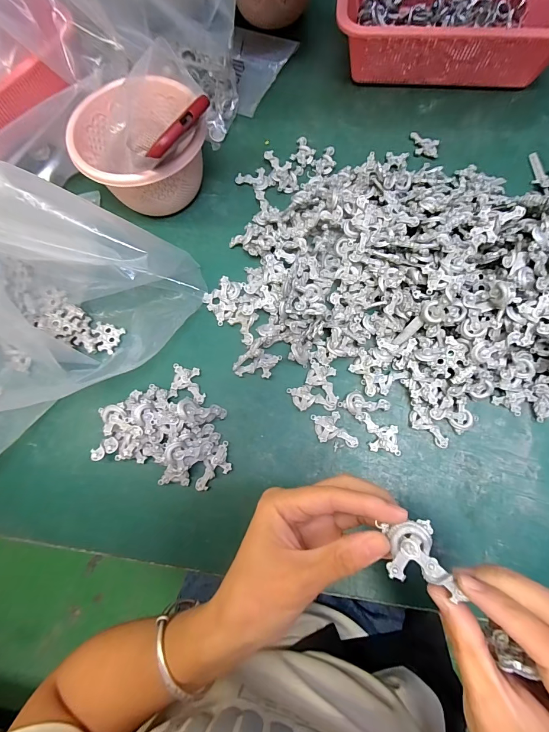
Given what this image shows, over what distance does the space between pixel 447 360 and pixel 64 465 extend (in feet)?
1.34

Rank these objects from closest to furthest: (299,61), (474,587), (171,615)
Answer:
1. (474,587)
2. (171,615)
3. (299,61)

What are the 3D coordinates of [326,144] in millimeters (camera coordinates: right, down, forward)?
(71, -301, 448)

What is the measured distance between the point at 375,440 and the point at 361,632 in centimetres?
22.9

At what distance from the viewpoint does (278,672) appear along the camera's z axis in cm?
28.4

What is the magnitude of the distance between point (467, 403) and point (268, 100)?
0.49 m

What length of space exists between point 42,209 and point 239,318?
7.74 inches

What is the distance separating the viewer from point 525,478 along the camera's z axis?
1.034 ft

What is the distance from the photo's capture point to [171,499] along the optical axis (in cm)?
32.9

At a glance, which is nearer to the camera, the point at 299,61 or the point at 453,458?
the point at 453,458

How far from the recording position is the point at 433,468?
0.32 meters

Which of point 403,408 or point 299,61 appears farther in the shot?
point 299,61

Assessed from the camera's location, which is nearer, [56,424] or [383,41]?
[56,424]

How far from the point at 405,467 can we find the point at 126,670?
280 mm

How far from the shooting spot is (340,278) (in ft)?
1.20

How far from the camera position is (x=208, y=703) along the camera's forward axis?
23.5cm

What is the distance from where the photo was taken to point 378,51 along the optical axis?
467mm

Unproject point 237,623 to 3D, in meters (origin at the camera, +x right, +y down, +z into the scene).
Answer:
(-0.020, 0.141, 0.181)

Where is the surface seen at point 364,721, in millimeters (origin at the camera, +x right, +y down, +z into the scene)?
(71, 282, 262)

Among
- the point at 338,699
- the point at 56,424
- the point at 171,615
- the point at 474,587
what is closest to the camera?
the point at 474,587

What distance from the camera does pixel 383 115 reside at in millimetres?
463

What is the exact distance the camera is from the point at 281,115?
1.541ft

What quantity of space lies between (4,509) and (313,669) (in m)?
0.34
